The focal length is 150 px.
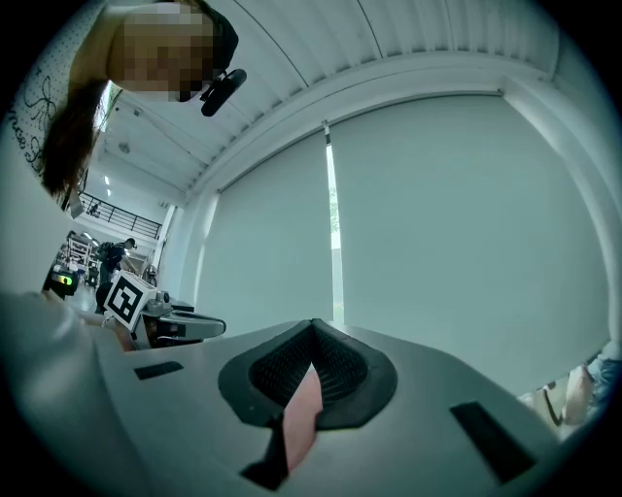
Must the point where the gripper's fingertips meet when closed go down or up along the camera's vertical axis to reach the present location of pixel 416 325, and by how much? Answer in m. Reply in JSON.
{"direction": "down", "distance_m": 0.251}

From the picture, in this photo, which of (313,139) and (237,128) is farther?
(237,128)

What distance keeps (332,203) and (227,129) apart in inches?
62.63

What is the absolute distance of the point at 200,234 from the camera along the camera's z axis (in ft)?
5.07

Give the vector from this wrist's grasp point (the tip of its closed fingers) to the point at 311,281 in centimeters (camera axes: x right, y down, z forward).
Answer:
(0.6, 12.0, 63.7)

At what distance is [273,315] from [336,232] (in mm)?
596

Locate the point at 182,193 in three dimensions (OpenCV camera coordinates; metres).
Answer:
(-2.303, -0.978, 2.027)

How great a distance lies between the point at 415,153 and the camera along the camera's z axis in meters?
0.63

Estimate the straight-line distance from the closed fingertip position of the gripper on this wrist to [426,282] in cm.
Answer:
61.0

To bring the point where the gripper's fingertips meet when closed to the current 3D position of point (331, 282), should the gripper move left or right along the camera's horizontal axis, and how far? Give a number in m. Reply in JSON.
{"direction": "right", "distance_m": 0.104}

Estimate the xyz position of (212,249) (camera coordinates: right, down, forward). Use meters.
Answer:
(-1.074, 0.016, 1.415)

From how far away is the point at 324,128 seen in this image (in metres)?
1.04

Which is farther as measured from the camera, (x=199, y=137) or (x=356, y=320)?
(x=199, y=137)

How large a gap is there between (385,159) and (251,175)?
130.8 cm

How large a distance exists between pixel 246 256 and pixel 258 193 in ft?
1.90

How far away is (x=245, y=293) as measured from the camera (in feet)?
3.18

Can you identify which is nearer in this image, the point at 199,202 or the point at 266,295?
the point at 266,295

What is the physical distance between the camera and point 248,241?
3.624 feet

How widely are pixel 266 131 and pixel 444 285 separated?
172.4 cm

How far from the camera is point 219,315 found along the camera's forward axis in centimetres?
107.4

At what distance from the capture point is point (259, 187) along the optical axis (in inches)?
49.09

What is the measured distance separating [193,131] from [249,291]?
1937 mm

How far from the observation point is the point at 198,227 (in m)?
1.54

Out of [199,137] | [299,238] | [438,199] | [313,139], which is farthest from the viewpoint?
[199,137]

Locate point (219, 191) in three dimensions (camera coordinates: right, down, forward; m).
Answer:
(-1.283, -0.789, 1.770)

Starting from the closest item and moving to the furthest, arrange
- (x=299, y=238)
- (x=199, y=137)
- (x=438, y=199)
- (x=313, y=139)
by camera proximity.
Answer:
(x=438, y=199) < (x=299, y=238) < (x=313, y=139) < (x=199, y=137)

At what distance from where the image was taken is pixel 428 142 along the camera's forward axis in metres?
0.60
